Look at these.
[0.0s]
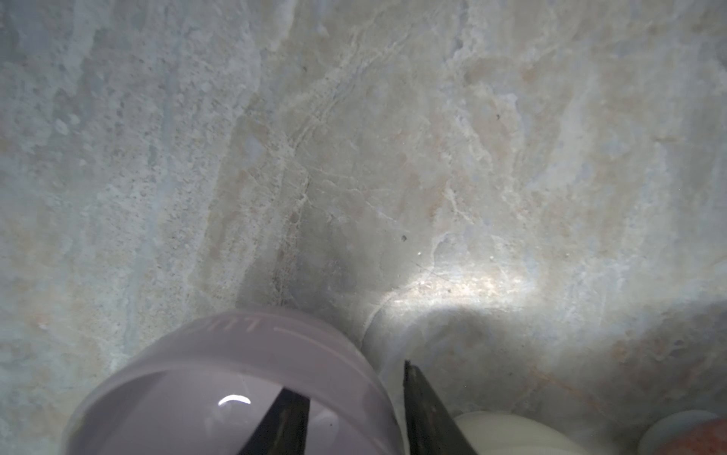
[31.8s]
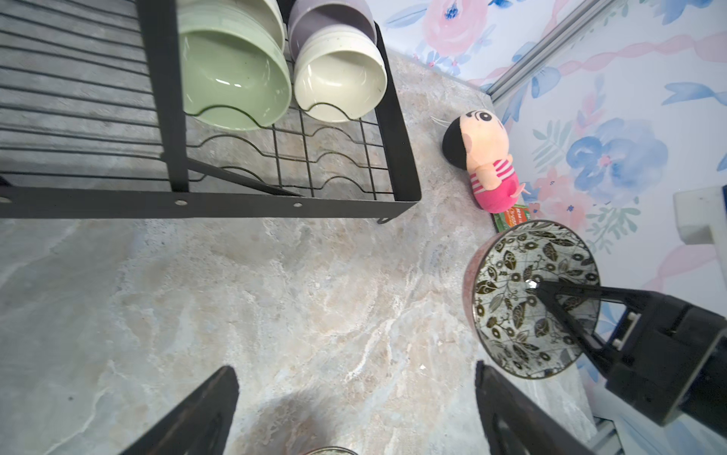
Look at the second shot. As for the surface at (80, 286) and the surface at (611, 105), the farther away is the surface at (611, 105).
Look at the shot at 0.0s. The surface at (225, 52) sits 10 centimeters from the camera.
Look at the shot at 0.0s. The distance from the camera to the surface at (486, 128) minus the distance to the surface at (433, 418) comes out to 4 centimeters.
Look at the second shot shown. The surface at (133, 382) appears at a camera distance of 20 centimeters.
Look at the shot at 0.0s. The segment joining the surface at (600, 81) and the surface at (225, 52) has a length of 15 centimeters.
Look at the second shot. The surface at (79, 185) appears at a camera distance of 22 centimeters.
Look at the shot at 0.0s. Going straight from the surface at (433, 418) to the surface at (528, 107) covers 11 centimeters.
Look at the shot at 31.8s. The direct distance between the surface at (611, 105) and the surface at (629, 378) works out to 56 centimeters.
